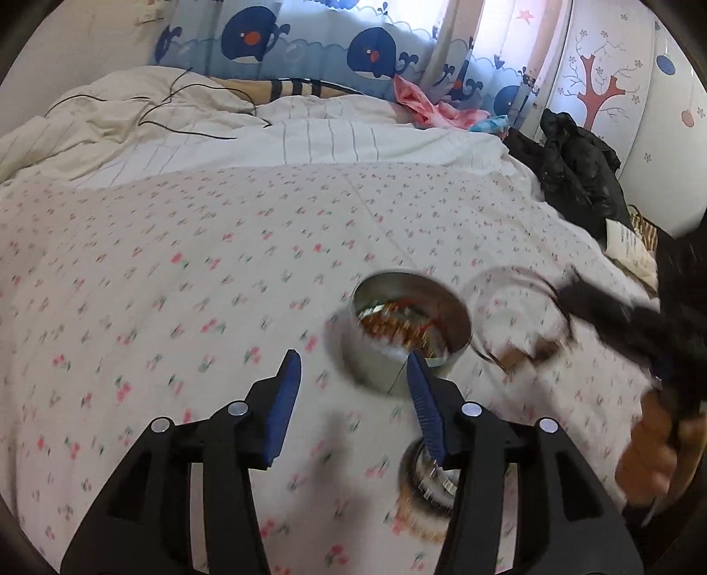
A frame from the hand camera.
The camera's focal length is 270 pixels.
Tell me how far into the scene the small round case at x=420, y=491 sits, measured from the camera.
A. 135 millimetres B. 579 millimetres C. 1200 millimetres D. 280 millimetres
A. 135 millimetres
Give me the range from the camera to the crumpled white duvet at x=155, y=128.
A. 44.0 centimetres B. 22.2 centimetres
A. 44.0 centimetres
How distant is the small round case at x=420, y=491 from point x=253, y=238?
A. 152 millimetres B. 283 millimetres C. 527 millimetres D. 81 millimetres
B. 283 millimetres
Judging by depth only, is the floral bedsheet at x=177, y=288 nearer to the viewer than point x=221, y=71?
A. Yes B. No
A. Yes
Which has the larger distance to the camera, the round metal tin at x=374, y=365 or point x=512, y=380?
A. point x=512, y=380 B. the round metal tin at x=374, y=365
A. point x=512, y=380
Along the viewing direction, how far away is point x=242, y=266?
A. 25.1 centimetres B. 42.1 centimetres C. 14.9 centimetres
A. 25.1 centimetres
